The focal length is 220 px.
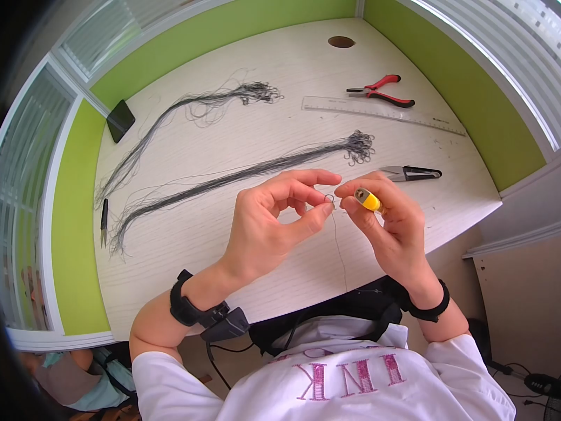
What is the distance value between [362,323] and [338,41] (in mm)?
614

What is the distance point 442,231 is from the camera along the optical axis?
243 millimetres

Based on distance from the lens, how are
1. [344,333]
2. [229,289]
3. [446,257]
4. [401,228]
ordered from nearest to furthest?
[401,228] < [229,289] < [344,333] < [446,257]

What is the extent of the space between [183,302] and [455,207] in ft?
1.250

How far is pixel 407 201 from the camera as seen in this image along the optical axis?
166 millimetres

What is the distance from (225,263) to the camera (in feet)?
0.618

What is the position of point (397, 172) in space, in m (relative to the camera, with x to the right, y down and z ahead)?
(0.166, -0.054, 0.271)

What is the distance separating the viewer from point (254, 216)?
0.588ft

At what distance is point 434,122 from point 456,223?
0.180m

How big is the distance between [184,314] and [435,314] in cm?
30.1

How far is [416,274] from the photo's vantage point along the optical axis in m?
0.174

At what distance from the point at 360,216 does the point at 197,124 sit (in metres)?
0.330

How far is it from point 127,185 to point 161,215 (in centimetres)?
13.4

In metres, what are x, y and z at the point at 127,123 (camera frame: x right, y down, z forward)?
(-0.386, -0.206, 0.400)

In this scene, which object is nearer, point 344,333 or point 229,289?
point 229,289

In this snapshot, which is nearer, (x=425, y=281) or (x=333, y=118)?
(x=425, y=281)

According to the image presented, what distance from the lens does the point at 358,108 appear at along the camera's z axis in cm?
30.9

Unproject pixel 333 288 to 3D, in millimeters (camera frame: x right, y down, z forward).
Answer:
(64, 99, 252)

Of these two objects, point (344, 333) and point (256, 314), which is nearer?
point (256, 314)

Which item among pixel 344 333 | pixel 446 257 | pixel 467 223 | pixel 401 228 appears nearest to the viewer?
pixel 401 228

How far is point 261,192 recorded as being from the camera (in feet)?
0.602

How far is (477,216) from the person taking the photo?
0.765ft

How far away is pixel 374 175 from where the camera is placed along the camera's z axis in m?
0.188
